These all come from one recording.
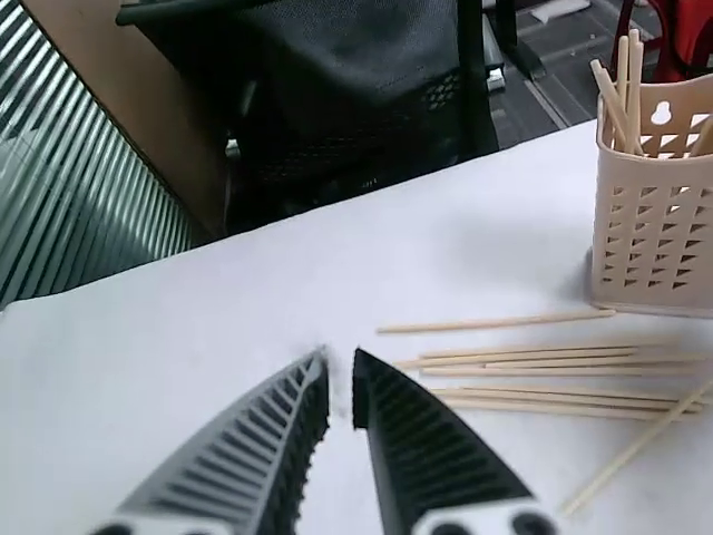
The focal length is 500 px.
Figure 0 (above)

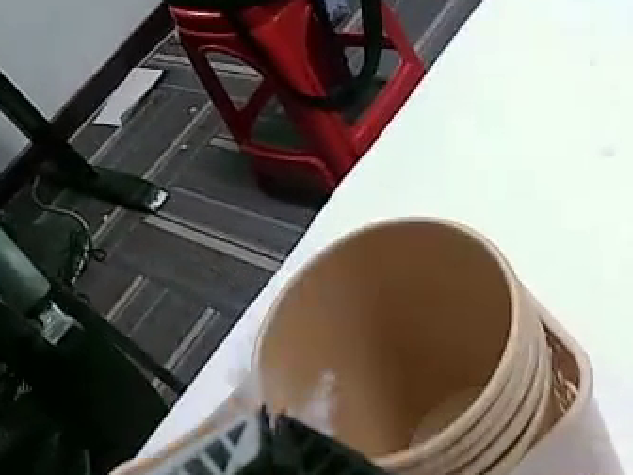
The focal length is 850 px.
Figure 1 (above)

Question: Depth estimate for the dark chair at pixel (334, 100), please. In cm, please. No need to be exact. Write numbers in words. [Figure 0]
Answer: eighty-three centimetres

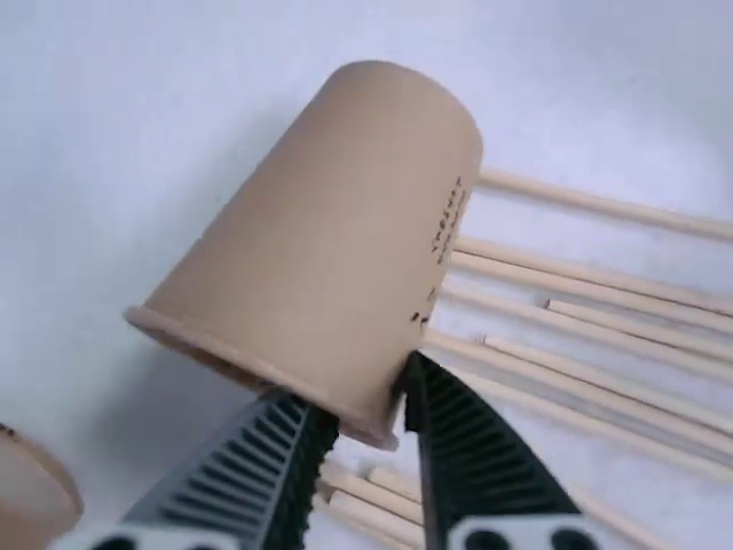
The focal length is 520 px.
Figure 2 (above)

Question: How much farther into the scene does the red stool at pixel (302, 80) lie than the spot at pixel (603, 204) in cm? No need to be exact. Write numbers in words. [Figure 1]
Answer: one hundred six centimetres

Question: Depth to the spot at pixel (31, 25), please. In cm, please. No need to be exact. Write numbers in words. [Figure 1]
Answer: two hundred thirteen centimetres

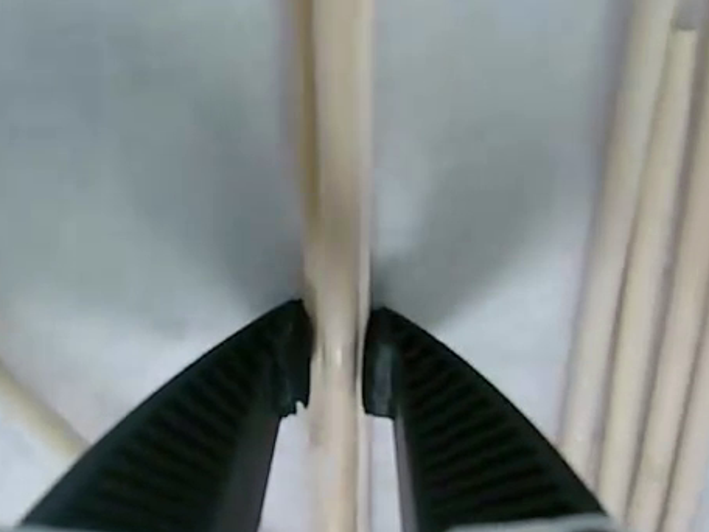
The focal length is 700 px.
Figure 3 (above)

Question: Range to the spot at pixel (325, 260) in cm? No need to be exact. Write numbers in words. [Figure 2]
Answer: twelve centimetres

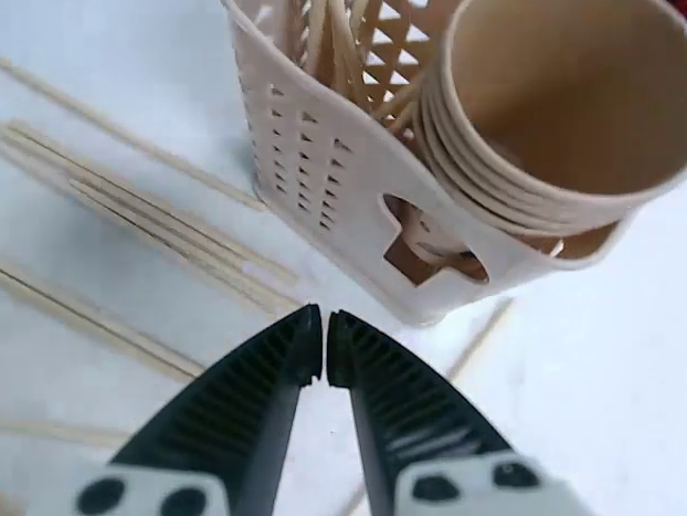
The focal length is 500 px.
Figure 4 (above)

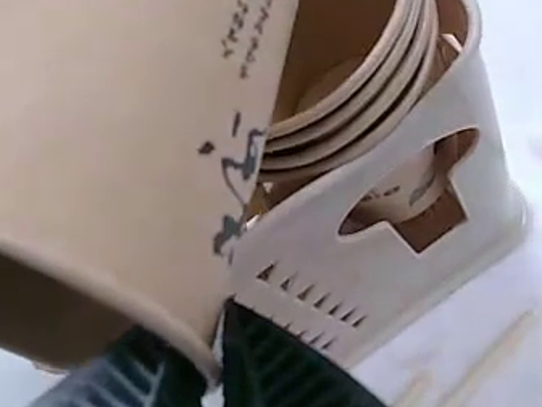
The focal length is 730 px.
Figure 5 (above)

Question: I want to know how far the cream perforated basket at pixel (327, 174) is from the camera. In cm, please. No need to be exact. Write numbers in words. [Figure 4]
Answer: twenty-one centimetres

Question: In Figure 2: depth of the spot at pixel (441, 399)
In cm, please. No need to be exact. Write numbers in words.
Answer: eleven centimetres

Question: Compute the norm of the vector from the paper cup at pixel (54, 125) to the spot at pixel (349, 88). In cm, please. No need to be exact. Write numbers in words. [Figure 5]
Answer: eight centimetres

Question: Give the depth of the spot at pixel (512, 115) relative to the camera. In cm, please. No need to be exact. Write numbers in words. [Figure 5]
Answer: thirty-three centimetres

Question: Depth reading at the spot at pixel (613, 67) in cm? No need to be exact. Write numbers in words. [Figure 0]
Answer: one hundred sixty-five centimetres

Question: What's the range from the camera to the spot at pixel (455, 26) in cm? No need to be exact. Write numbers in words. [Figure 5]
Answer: eighteen centimetres

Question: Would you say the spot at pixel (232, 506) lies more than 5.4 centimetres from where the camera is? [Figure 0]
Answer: yep

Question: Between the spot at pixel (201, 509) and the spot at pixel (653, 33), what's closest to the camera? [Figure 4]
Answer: the spot at pixel (201, 509)

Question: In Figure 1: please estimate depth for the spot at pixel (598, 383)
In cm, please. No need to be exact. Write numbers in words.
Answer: thirty-nine centimetres

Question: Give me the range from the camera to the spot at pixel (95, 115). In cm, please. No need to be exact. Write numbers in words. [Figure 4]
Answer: thirty-one centimetres

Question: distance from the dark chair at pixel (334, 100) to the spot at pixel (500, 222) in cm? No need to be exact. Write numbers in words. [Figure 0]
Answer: forty-four centimetres

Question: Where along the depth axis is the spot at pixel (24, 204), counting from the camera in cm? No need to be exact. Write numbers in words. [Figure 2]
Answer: nineteen centimetres

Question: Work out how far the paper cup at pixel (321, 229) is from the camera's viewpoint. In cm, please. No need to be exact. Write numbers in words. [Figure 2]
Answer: twelve centimetres

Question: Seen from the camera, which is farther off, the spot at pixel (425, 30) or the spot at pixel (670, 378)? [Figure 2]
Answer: the spot at pixel (425, 30)

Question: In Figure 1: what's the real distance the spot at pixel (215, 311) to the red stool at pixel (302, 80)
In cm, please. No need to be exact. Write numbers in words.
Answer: forty-six centimetres

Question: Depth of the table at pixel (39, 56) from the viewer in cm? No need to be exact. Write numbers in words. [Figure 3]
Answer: ten centimetres

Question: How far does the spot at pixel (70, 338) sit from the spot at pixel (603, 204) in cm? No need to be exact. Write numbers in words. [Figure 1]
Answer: fifty-four centimetres

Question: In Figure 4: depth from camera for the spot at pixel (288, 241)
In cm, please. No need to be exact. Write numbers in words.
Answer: thirty centimetres

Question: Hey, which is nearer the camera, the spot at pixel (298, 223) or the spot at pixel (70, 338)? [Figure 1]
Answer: the spot at pixel (70, 338)

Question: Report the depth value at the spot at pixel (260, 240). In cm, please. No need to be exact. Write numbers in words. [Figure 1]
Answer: one hundred sixty-nine centimetres

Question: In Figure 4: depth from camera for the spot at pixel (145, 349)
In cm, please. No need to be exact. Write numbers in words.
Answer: twenty-eight centimetres

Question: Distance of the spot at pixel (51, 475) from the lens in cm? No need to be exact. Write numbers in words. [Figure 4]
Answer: twenty-six centimetres

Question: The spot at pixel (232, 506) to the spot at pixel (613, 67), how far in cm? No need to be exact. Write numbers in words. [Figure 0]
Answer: one hundred ninety-two centimetres

